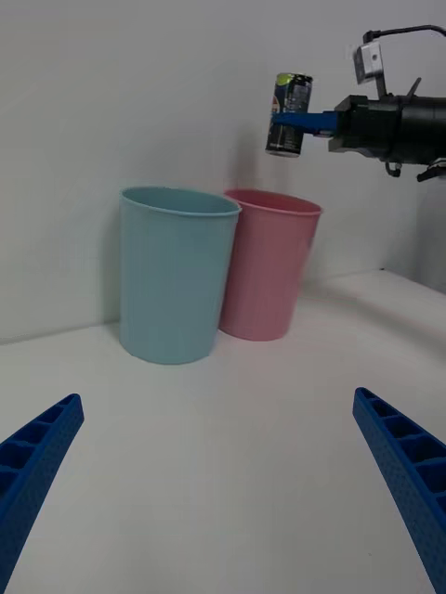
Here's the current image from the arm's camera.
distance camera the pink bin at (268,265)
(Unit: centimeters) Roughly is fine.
53
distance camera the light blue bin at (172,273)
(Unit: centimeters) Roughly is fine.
44
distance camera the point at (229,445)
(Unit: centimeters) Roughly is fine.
38
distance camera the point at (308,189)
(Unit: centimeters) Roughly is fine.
73
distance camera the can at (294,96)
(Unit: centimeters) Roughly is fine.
48
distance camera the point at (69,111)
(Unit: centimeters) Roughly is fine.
45
